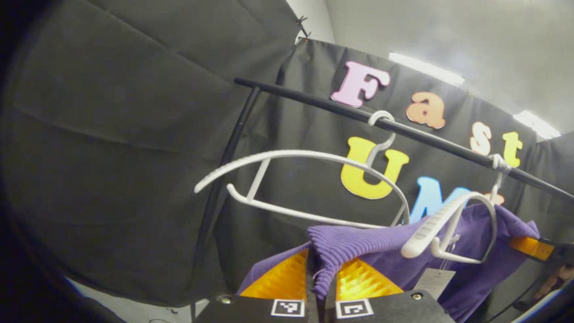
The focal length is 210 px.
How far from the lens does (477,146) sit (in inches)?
35.10

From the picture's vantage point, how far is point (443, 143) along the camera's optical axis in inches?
11.44

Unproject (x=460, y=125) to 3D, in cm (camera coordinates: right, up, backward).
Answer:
(107.5, 22.9, -95.7)

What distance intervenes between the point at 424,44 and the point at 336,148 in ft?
9.328

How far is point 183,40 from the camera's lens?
2.119ft

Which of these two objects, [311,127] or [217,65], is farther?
[311,127]

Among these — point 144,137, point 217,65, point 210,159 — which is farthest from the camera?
point 210,159

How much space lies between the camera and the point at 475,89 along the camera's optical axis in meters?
2.283

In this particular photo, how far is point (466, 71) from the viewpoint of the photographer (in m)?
2.114

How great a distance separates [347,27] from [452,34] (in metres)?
1.738

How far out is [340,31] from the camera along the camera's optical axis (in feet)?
9.367

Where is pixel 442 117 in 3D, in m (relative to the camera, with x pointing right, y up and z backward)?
(0.950, 0.292, -1.002)

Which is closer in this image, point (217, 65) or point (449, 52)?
point (217, 65)

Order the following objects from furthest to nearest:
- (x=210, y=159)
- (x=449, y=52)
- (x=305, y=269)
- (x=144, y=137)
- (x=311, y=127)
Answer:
(x=449, y=52), (x=311, y=127), (x=210, y=159), (x=144, y=137), (x=305, y=269)

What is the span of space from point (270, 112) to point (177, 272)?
1165mm

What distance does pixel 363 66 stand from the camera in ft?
3.955

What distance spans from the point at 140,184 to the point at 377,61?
159.3 cm

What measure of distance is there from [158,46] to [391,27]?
317.6cm

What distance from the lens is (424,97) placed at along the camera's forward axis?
106.6 centimetres

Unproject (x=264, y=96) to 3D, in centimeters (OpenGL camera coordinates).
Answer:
(-13.9, 43.1, -117.4)

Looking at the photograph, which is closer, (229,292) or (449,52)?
(229,292)

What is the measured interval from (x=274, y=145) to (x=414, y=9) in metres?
2.749

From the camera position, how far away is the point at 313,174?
105.5 cm
